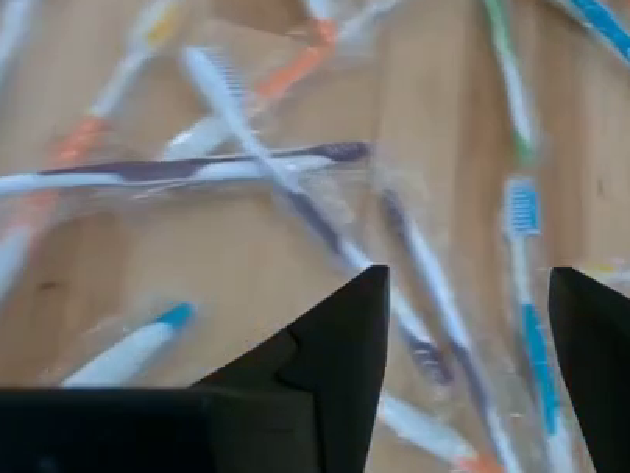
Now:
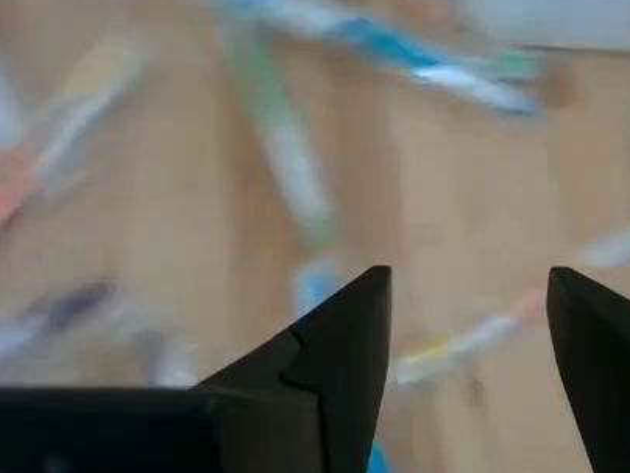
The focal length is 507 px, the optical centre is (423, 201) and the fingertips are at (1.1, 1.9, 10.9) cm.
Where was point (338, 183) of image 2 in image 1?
[544, 120]
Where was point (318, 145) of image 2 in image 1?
[533, 85]
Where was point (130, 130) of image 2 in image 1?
[402, 30]
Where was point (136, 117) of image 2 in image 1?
[408, 21]
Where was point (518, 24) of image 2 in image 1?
out of view
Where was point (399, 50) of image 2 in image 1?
[610, 28]
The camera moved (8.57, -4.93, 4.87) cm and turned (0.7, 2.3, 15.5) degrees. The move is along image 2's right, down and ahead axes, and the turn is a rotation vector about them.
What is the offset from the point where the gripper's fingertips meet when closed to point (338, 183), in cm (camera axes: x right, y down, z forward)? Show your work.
Same point in image 1: (544, 120)
Lens distortion: small
Without the rotation = (544, 120) rotated by (-0.7, -2.3, -15.5) degrees = (498, 101)
Disparity in x = 498 - 338 = 160 px
Pixels from centre = 498 - 423 = 75 px
Depth = (focal length * move right - pixels from centre * move ahead) / disparity = (507 * 8.57 - 75 * 4.87) / 160 = (4344.99 - 365.25) / 160 = 3979.74 / 160 = 24.9 cm
Right of the camera = (x - centre x) * depth / focal length = (338 - 423) * 24.9 / 507 = -4.2 cm
Down from the camera = (y - centre y) * depth / focal length = (183 - 201) * 24.9 / 507 = -0.9 cm
Offset = (right, down, depth) - fingertips = (-4.2, -0.9, 24.9) - (1.1, 1.9, 10.9) = (-5.3, -2.8, 14.0) cm
If I closed now, would that point be between the fingertips? no
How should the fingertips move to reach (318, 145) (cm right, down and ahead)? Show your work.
Same point in image 1: (533, 85)
Lens distortion: small
Without the rotation = (533, 85) rotated by (-0.7, -2.3, -15.5) degrees = (478, 70)
Disparity in x = 478 - 318 = 160 px
Pixels from centre = 478 - 423 = 55 px
Depth = (focal length * move right - pixels from centre * move ahead) / disparity = (507 * 8.57 - 55 * 4.87) / 160 = (4344.99 - 267.85) / 160 = 4077.14 / 160 = 25.5 cm
Right of the camera = (x - centre x) * depth / focal length = (318 - 423) * 25.5 / 507 = -5.3 cm
Down from the camera = (y - centre y) * depth / focal length = (145 - 201) * 25.5 / 507 = -2.8 cm
Offset = (right, down, depth) - fingertips = (-5.3, -2.8, 25.5) - (1.1, 1.9, 10.9) = (-6.4, -4.7, 14.6) cm
If I closed now, would that point be between the fingertips? no
